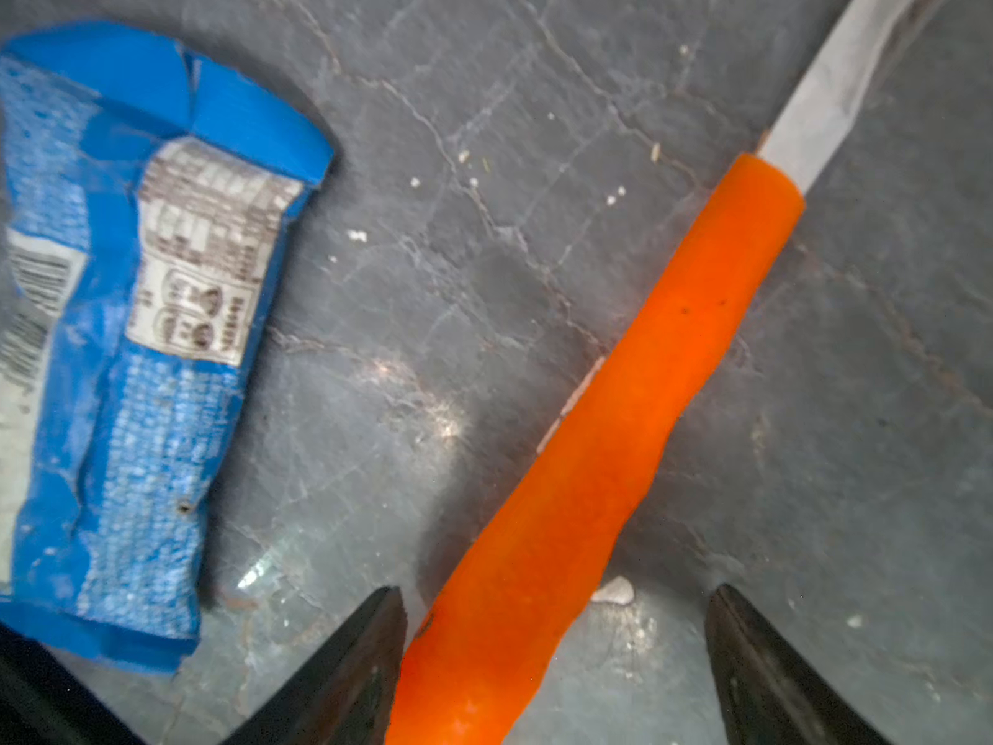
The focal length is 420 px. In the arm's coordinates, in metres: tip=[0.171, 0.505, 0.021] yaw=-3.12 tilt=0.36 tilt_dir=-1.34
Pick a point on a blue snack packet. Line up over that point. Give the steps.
Blue snack packet: pixel (133, 334)
Where the gripper would land: (559, 610)
Error right in the image: about -0.084 m
Error up in the image: about 0.058 m
Image right, in the arm's axes = (cos(yaw), sin(yaw)) = (cos(-3.12), sin(-3.12)) = (-1.000, -0.022)
Image up, in the arm's axes = (-sin(yaw), cos(yaw)) = (0.022, -1.000)
Move = error right * image right + error up * image up = -0.084 * (-1.000, -0.022) + 0.058 * (0.022, -1.000) = (0.085, -0.056) m
Goal = tip + move = (0.171, 0.505) + (0.085, -0.056) = (0.256, 0.449) m
Length of the move = sqrt(0.085^2 + (-0.056)^2) = 0.102 m
Lined up to begin with (within 0.02 m)? 0.102 >= 0.02, so no
